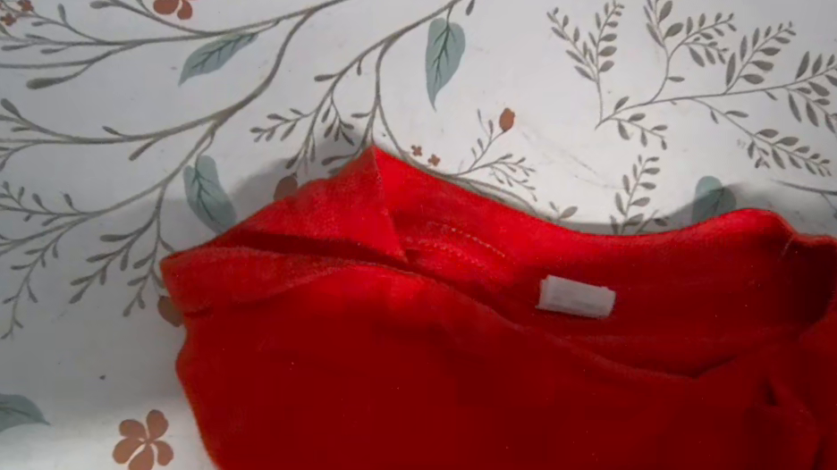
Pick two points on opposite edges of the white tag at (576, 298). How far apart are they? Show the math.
Actual size ≈ 2.7 cm
Edge pixels: (539, 291), (613, 306)
Apparent size = √((613 − 539)² + (306 − 291)²) = 76 px
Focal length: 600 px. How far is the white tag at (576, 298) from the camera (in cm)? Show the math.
Distance from the camera = focal length × actual size ÷ apparent size = 600 × 2.7 ÷ 76 = 21.3 cm
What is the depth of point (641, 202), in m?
0.229
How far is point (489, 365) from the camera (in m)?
0.189
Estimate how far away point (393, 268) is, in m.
0.181
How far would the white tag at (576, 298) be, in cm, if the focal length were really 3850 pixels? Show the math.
Distance from the camera = focal length × actual size ÷ apparent size = 3850 × 2.7 ÷ 76 = 136.8 cm
